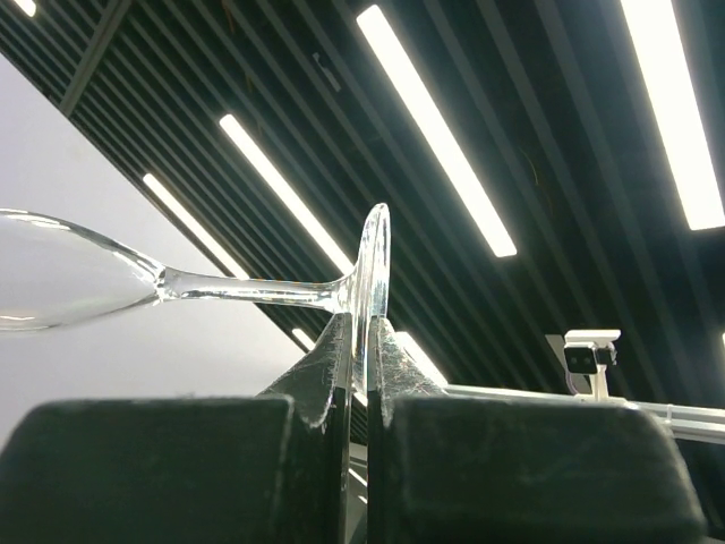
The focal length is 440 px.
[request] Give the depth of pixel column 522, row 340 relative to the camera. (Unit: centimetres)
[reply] about 227.5 cm
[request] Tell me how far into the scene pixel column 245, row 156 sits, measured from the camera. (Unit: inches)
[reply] about 89.5 in
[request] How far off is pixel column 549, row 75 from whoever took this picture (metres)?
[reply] about 1.410 m
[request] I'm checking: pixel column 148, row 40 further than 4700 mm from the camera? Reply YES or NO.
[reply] NO
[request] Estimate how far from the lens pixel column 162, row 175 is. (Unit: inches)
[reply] about 105.2 in
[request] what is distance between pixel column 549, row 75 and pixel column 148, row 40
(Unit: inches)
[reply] about 68.8 in
